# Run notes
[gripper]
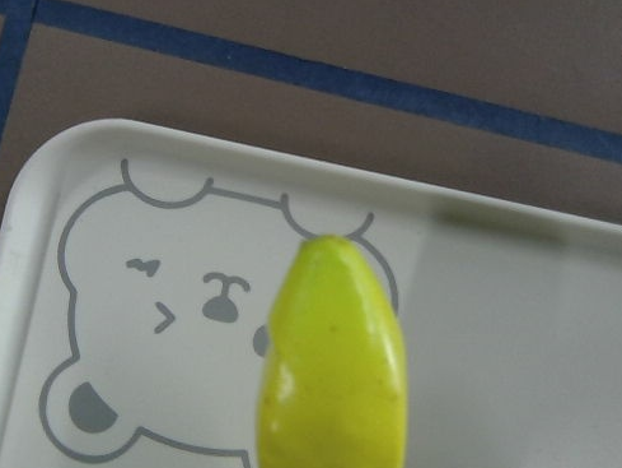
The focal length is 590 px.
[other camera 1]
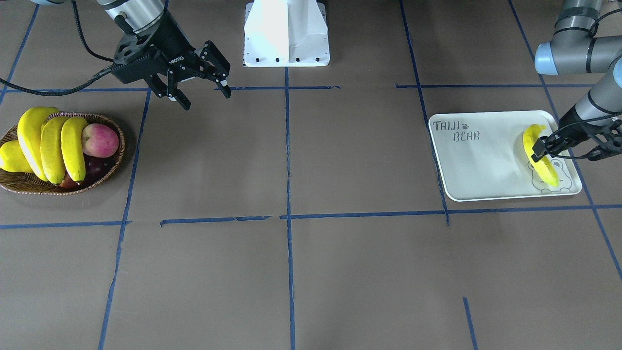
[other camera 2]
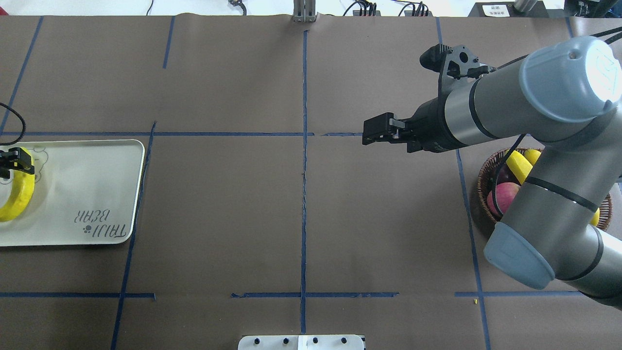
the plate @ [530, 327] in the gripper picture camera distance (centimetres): 20
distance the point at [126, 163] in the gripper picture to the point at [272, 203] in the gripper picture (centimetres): 5
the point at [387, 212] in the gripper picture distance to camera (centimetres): 20
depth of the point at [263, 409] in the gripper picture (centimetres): 14
